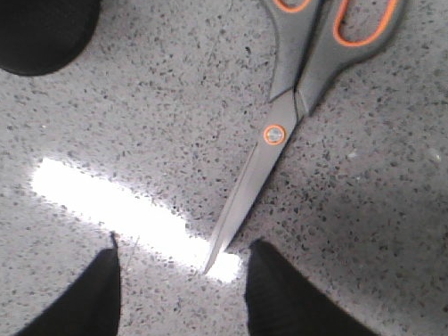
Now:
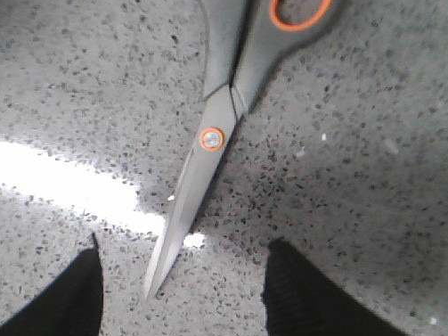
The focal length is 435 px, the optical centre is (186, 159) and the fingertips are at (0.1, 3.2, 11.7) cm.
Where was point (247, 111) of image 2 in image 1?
[307, 114]
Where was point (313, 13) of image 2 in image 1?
[371, 34]
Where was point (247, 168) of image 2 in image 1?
[303, 163]
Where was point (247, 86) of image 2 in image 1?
[309, 92]
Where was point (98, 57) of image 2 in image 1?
[182, 61]
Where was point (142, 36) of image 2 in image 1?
[221, 46]
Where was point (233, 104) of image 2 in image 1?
[296, 106]
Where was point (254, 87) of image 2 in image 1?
[315, 93]
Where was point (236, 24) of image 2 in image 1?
[303, 39]
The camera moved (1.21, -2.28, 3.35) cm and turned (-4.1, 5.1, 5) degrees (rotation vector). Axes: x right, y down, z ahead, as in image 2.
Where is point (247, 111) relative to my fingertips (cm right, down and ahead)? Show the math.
Same point in image 1: (307, 114)
Lens distortion: small
Without the rotation = (307, 114) rotated by (4.1, -5.1, -5) degrees = (262, 75)
Parallax in y = 75 - 111 = -36 px
Pixels from centre = 75 - 159 = -84 px
Depth = (focal length × move down - pixels from centre × move ahead) / parallax = (435 × (-2.28) - (-84) × 3.35) / (-36) = (-991.8 - (-281.4)) / (-36) = -710.4 / (-36) = 19.7 cm
Right of the camera = (x - centre x) × depth / focal length = (247 - 186) × 19.7 / 435 = 2.8 cm
Down from the camera = (y - centre y) × depth / focal length = (111 - 159) × 19.7 / 435 = -2.2 cm
Offset = (right, down, depth) - fingertips = (2.8, -2.2, 19.7) - (0.1, 3.2, 11.7) = (2.7, -5.4, 8.0) cm
Between the fingers? no
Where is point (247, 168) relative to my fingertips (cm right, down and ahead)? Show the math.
Same point in image 1: (303, 163)
Lens distortion: small
Without the rotation = (303, 163) rotated by (4.1, -5.1, -5) degrees = (261, 124)
Parallax in y = 124 - 168 = -44 px
Pixels from centre = 124 - 159 = -35 px
Depth = (focal length × move down - pixels from centre × move ahead) / parallax = (435 × (-2.28) - (-35) × 3.35) / (-44) = (-991.8 - (-117.25)) / (-44) = -874.55 / (-44) = 19.9 cm
Right of the camera = (x - centre x) × depth / focal length = (247 - 186) × 19.9 / 435 = 2.8 cm
Down from the camera = (y - centre y) × depth / focal length = (168 - 159) × 19.9 / 435 = 0.4 cm
Offset = (right, down, depth) - fingertips = (2.8, 0.4, 19.9) - (0.1, 3.2, 11.7) = (2.7, -2.8, 8.2) cm
Between the fingers? no
